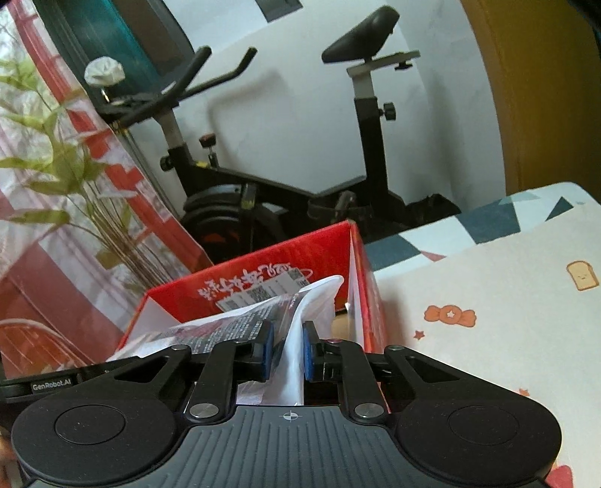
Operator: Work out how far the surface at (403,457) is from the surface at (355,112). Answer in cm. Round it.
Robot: About 104 centimetres.
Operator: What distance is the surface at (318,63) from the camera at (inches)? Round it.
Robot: About 31 inches.
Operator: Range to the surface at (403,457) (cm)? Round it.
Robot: About 4 centimetres.
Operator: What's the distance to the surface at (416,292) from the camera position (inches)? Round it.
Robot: About 12 inches.
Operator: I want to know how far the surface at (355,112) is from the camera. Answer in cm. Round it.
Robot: About 88 centimetres.
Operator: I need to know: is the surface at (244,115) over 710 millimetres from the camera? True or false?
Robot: True.
